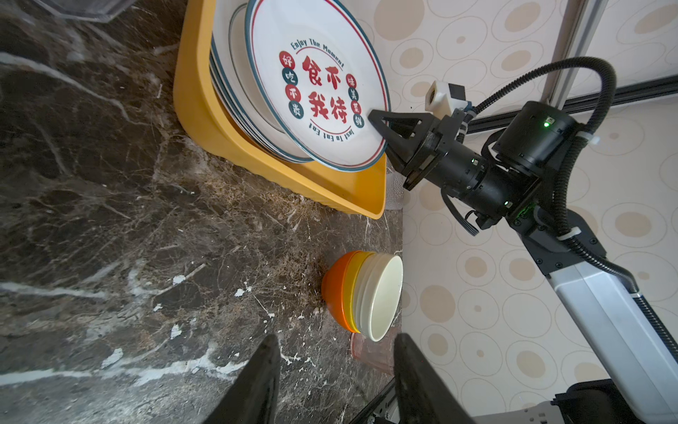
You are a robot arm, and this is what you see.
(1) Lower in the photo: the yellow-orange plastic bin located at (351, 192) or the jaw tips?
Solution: the jaw tips
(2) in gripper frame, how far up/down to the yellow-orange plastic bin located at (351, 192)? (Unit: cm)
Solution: down: 8.7
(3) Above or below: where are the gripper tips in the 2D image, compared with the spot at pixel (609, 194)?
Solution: below
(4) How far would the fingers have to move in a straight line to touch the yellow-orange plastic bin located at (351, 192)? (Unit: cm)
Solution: 38.0
